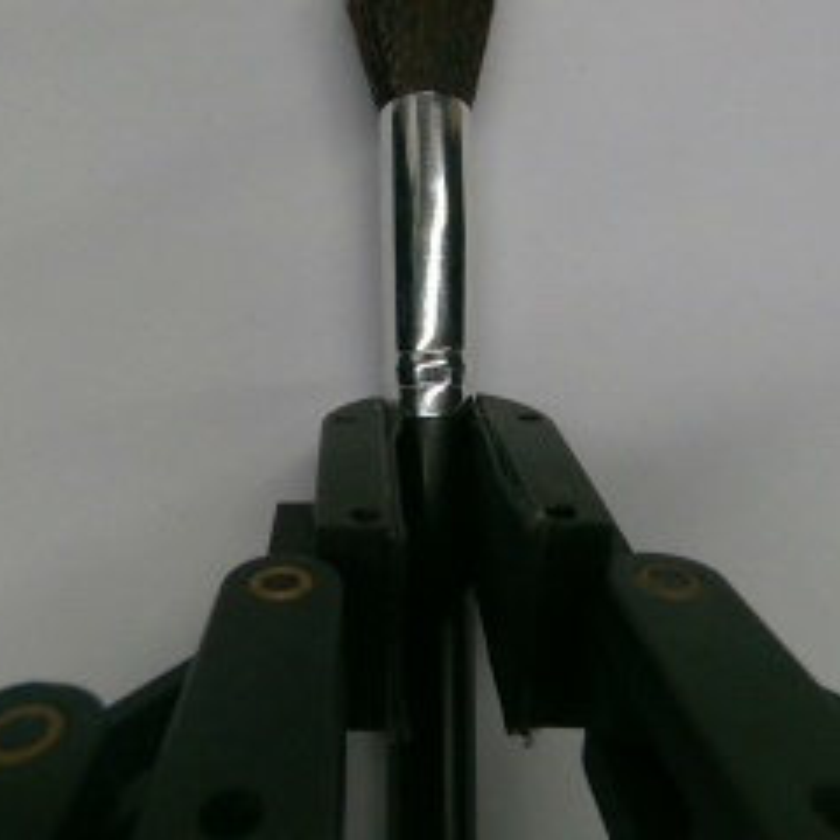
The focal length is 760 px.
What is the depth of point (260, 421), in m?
0.11
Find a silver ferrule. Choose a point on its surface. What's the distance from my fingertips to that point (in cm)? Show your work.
Where the fingertips would meet: pixel (423, 462), depth ≈ 11.2 cm
Silver ferrule: pixel (421, 120), depth ≈ 9.3 cm
Ahead = object depth - fingertip depth = 9.3 - 11.2 = -1.9 cm
Right of the fingertips ≈ -0.2 cm
Down from the fingertips ≈ -4.3 cm
Straight-line distance = √(ahead² + right² + down²) = √((-1.9)² + (-0.2)² + (-4.3)²) = 4.7 cm
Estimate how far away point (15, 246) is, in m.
0.12
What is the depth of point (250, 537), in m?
0.11
